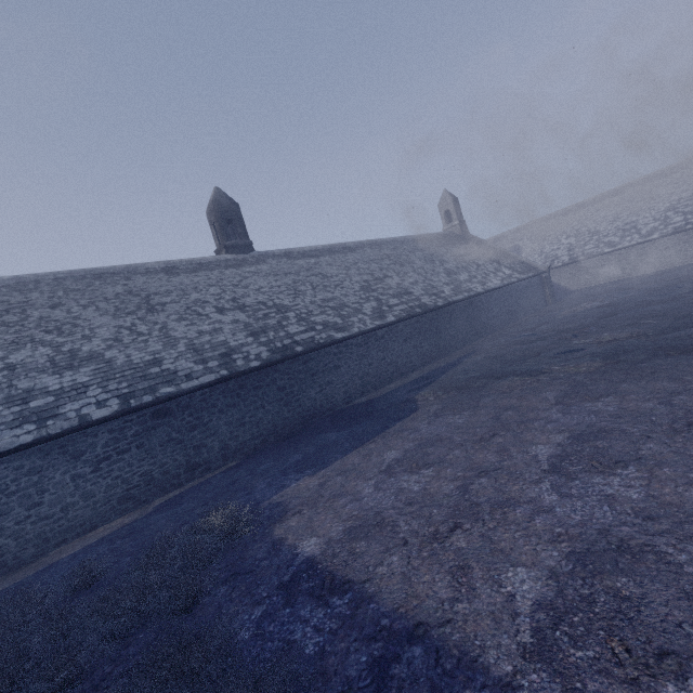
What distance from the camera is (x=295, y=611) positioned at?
457 cm

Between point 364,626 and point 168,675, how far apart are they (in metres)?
2.21

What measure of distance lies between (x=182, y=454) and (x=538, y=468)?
1002cm

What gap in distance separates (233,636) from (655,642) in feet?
14.9

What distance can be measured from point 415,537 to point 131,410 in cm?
894

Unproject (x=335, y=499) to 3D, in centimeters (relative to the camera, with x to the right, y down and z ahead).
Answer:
(-24, 319, 721)

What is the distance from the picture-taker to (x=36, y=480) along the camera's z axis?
8.91 meters

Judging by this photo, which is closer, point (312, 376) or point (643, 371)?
point (643, 371)

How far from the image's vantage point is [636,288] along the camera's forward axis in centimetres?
2417

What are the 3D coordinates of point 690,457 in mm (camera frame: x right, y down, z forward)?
(5209, 1682, 5250)

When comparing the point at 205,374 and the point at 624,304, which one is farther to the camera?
the point at 624,304

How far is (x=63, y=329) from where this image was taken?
12.2m

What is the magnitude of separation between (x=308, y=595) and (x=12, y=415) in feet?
31.7

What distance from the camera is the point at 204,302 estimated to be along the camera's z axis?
15461 millimetres

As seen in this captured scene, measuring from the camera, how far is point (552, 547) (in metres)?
4.36

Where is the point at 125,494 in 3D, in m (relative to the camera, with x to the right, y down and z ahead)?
(-6.40, 4.27, 10.01)

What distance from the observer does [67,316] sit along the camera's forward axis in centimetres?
1279

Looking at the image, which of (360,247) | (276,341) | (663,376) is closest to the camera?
(663,376)

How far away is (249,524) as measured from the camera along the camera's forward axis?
707cm

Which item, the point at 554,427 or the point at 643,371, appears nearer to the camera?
the point at 554,427

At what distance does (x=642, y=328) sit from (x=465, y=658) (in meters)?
14.7

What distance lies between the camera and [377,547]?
5.34 meters

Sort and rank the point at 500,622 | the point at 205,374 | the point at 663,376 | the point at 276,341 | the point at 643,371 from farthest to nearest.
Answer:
the point at 276,341, the point at 205,374, the point at 643,371, the point at 663,376, the point at 500,622
